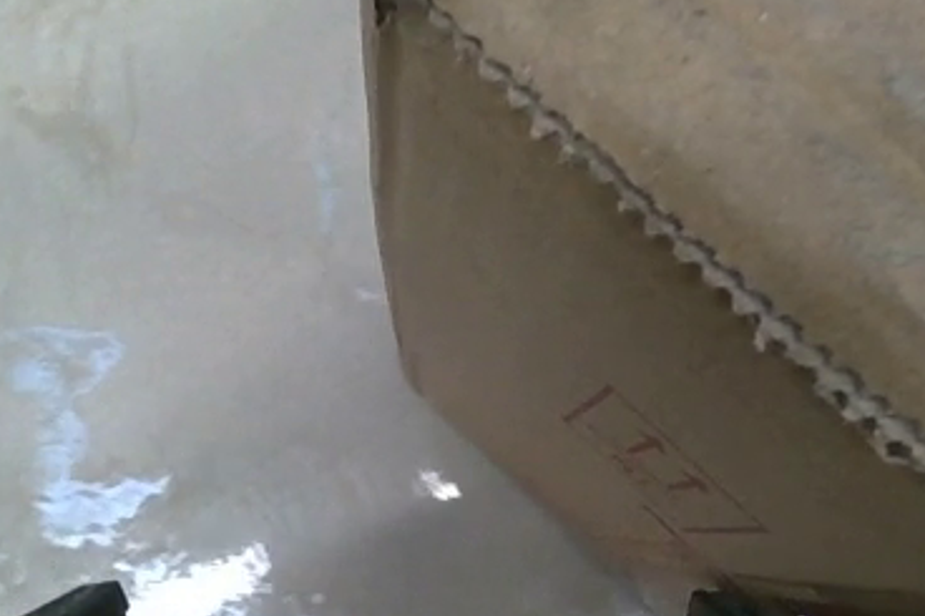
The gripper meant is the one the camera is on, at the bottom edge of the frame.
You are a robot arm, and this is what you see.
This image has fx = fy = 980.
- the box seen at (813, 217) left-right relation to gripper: right
